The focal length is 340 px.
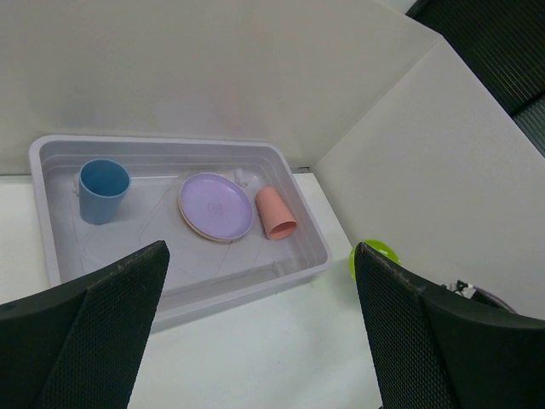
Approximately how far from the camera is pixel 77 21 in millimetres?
473

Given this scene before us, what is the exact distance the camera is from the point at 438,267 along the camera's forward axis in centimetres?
89.7

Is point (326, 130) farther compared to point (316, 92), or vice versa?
point (326, 130)

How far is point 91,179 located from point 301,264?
53.6 centimetres

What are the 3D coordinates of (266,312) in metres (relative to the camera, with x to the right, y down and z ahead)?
(-0.013, 0.248, 0.792)

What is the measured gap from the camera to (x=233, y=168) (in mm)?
959

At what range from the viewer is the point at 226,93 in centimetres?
72.1

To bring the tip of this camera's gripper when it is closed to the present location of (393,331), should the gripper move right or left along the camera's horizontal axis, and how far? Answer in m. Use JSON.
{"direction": "right", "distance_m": 0.042}

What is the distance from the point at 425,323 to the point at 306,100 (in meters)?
0.83

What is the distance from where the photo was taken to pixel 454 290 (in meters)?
0.80

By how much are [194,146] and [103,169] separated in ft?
0.77

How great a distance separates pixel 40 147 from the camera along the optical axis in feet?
1.96

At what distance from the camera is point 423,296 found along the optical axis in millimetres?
85

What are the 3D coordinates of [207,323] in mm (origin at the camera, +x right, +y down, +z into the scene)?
(-137, 244, 703)

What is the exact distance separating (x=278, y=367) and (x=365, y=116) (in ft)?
2.47

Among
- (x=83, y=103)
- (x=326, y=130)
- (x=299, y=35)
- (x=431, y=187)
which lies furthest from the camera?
(x=326, y=130)

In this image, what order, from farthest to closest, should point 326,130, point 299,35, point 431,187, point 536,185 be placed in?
point 326,130
point 431,187
point 536,185
point 299,35

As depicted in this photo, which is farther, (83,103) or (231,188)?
(231,188)

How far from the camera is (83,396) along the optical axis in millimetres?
84

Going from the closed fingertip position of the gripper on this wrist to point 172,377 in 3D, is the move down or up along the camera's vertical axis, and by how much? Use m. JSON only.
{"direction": "down", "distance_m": 0.299}

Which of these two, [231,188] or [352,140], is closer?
[231,188]

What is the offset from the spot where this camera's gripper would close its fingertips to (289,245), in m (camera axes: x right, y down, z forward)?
(0.052, 0.089, 0.778)

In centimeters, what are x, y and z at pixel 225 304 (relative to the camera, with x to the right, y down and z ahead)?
(-10.5, 21.6, 74.4)

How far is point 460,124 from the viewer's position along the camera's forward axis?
825 millimetres

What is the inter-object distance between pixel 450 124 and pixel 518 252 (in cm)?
34.2

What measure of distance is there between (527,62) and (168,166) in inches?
46.86

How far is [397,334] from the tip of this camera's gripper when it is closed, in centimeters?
7.1
